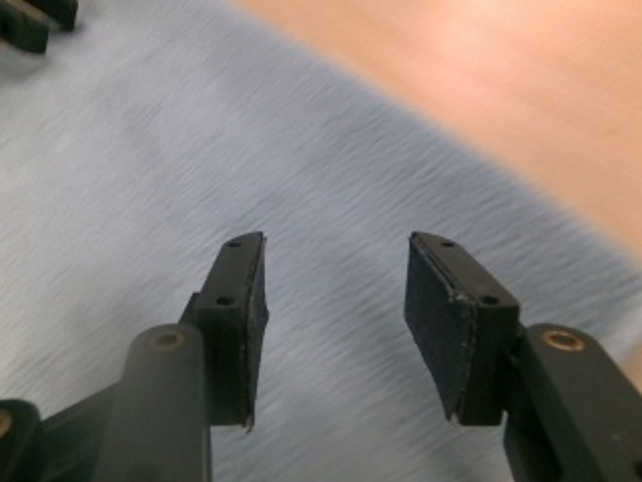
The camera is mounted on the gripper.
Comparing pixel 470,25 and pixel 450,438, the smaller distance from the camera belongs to pixel 450,438.
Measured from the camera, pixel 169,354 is 64 mm away.
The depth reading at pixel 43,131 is 231 mm.
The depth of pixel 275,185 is 186 mm.
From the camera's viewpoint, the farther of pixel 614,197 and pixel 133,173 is pixel 133,173.
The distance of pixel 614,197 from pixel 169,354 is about 170 mm.
